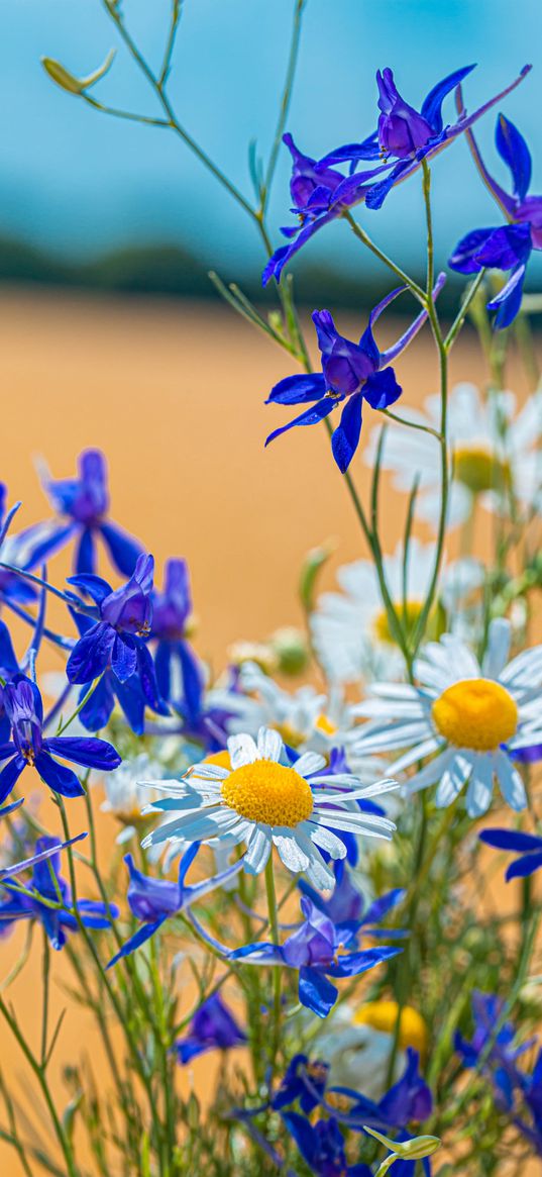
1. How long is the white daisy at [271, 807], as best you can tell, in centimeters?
3.9 cm
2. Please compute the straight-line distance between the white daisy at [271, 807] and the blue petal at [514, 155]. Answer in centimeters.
11.2 cm
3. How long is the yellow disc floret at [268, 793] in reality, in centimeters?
1.4 cm
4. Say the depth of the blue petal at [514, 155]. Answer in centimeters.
29.5 cm
